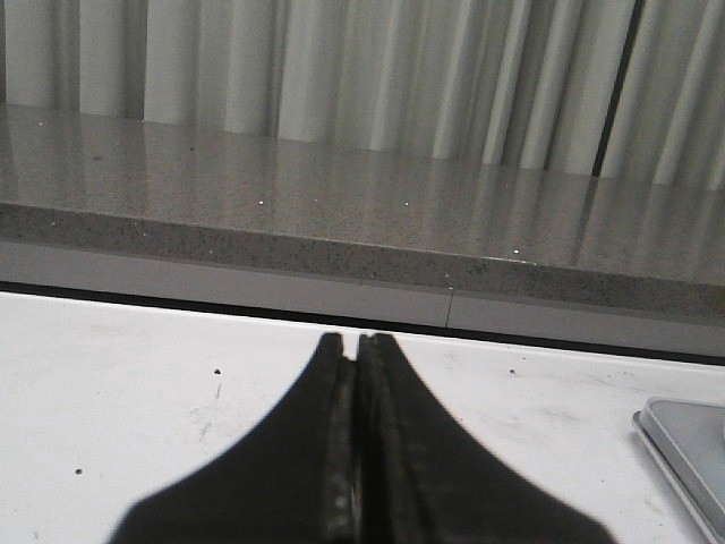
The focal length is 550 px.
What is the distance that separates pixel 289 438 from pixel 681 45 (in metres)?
1.298

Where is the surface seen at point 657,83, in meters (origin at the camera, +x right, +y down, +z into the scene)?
(0.601, -0.334, 1.145)

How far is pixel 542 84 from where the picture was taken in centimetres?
113.5

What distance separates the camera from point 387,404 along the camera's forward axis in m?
0.089

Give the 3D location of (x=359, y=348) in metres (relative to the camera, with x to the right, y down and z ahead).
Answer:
(-0.001, 0.022, 0.120)

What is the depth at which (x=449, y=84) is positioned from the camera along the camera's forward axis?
44.15 inches

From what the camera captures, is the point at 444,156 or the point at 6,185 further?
the point at 444,156

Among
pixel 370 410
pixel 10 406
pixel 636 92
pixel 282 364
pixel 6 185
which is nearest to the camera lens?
pixel 370 410

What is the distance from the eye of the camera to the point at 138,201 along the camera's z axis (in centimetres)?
61.6

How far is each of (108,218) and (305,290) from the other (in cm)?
21.1

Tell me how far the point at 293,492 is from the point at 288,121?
1.143 meters

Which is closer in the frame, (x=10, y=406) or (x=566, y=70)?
(x=10, y=406)

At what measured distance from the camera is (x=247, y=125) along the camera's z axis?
1146mm

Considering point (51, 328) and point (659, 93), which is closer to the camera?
point (51, 328)

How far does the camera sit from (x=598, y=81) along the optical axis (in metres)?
1.127

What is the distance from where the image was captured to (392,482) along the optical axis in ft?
0.232

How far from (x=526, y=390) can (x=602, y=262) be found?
17.8 centimetres

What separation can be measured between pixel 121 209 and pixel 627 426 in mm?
527

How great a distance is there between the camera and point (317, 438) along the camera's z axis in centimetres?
7.6

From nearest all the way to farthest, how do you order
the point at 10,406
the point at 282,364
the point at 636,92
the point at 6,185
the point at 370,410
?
the point at 370,410
the point at 10,406
the point at 282,364
the point at 6,185
the point at 636,92

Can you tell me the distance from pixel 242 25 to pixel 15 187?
609mm

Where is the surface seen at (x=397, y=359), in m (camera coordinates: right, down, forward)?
(0.007, 0.022, 0.108)

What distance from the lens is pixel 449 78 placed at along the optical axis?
111.7cm
